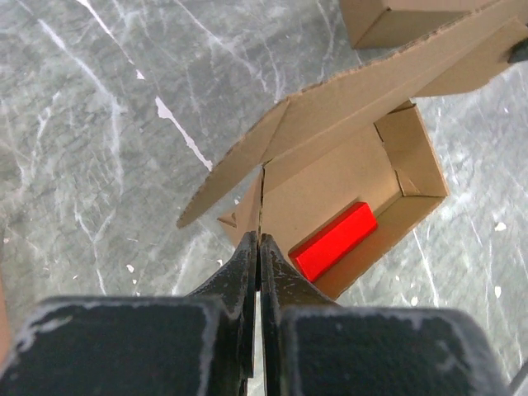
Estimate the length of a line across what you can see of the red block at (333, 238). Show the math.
Actual size ≈ 3.0 cm
Edges: (325, 226), (345, 254)
Apparent size = √((345 − 325)² + (254 − 226)²) = 34 px
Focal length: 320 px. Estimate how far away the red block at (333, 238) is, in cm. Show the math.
Depth = focal length × actual size ÷ apparent size = 320 × 3.0 ÷ 34 = 28.2 cm
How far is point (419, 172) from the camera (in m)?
0.30
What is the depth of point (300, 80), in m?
0.32
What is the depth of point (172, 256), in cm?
26.5
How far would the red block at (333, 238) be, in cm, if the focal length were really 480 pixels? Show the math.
Depth = focal length × actual size ÷ apparent size = 480 × 3.0 ÷ 34 = 42.4 cm
